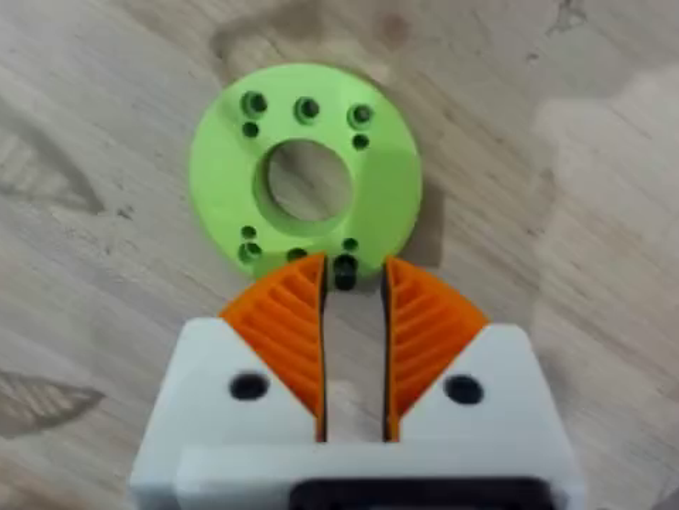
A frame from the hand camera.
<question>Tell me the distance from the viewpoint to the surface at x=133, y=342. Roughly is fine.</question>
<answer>25 centimeters</answer>
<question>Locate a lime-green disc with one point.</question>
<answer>x=306, y=162</answer>
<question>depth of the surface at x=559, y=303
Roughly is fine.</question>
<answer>23 centimeters</answer>
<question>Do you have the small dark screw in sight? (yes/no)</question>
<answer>yes</answer>
